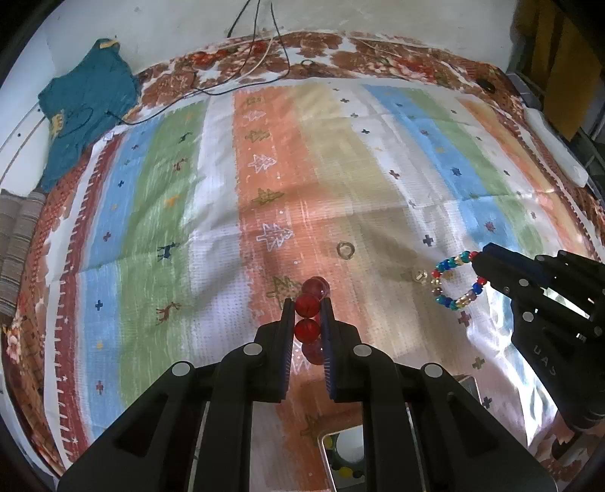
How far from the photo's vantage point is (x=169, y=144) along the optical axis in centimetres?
35.2

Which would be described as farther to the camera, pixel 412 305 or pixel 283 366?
pixel 412 305

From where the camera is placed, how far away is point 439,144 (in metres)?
0.368

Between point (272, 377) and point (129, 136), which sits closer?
point (272, 377)

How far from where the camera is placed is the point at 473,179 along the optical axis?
1.083 feet

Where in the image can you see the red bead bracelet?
(308, 305)

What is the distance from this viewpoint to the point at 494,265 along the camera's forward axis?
0.114m

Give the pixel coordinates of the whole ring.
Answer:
(452, 284)

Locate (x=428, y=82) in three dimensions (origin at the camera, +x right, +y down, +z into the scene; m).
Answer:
(0.396, -0.544, 0.532)

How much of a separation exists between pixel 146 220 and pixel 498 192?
60.5 centimetres

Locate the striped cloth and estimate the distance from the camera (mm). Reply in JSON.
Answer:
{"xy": [212, 212], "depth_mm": 282}

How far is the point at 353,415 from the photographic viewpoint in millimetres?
181

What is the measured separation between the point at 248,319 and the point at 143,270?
0.155 m

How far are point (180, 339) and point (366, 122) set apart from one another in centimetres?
45.1

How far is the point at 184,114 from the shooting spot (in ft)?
1.306

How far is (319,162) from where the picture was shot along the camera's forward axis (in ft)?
1.071

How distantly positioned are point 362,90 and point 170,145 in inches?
17.50

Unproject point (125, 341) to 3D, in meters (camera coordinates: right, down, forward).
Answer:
(-0.216, 0.110, 0.198)

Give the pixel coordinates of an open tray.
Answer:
(326,458)

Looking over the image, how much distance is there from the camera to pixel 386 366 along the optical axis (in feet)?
0.218

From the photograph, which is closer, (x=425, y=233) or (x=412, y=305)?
(x=412, y=305)
